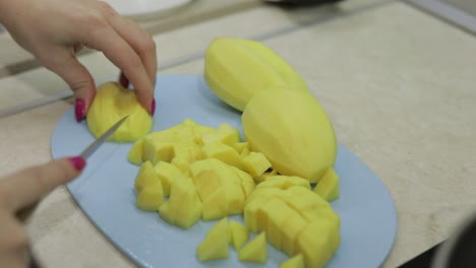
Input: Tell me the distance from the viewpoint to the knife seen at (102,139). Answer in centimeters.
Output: 79.6 centimeters
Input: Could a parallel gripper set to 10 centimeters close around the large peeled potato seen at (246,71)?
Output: yes
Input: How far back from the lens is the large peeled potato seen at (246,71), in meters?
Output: 0.881 meters
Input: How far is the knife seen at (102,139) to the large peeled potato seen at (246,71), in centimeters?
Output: 16.3 centimeters
